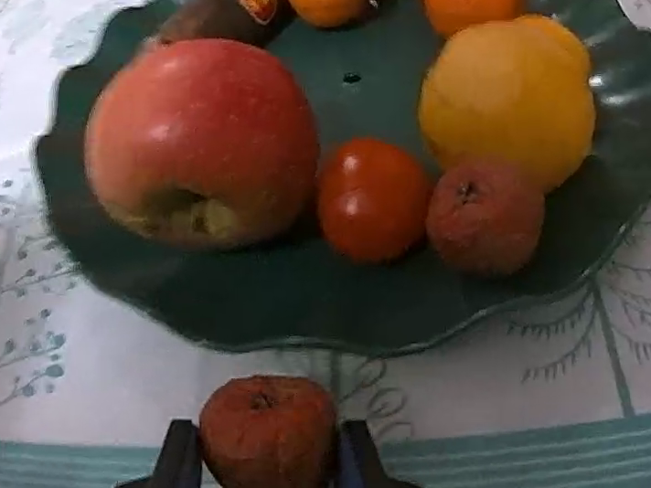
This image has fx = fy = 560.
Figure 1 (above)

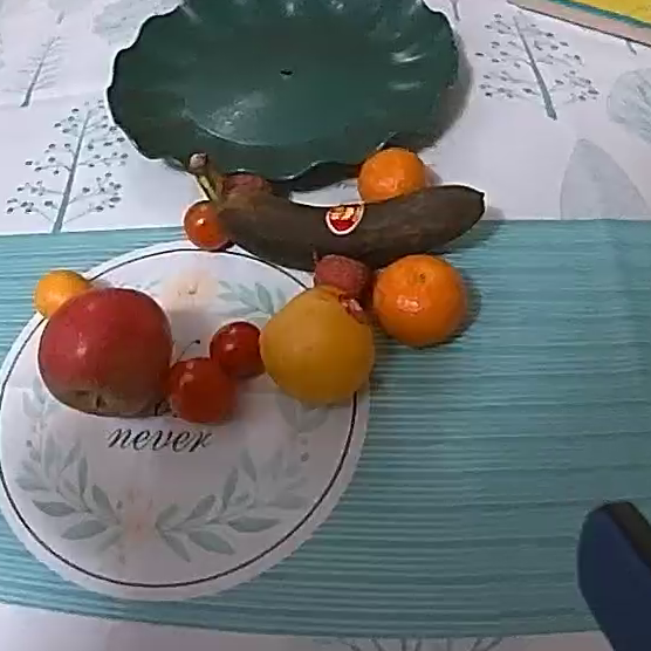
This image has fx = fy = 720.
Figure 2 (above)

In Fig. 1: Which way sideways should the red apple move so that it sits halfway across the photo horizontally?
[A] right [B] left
A
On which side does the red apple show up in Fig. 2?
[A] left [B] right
A
